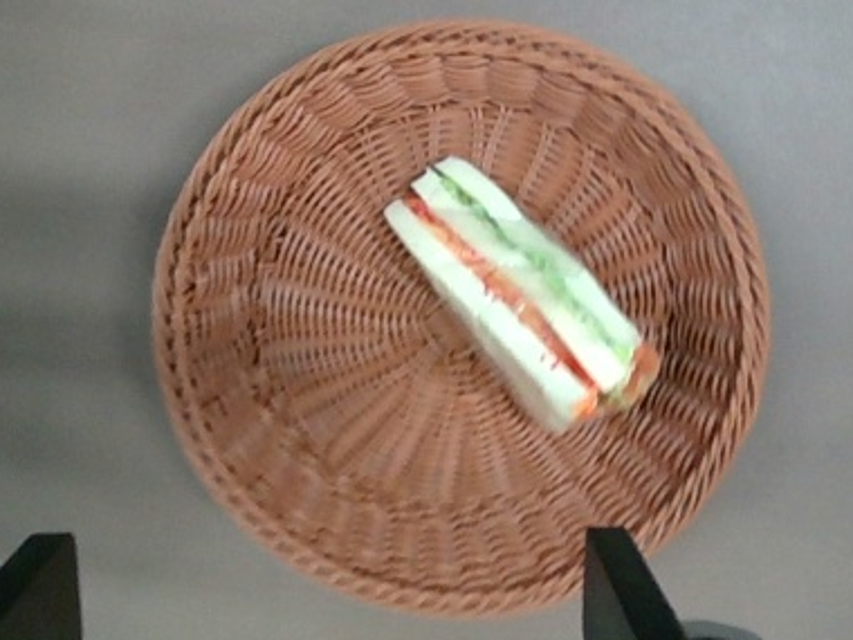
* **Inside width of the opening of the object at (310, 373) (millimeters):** 277
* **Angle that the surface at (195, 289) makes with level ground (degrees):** 57
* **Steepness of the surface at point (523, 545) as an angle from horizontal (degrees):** 58
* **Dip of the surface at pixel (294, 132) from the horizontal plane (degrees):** 59
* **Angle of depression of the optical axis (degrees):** 74
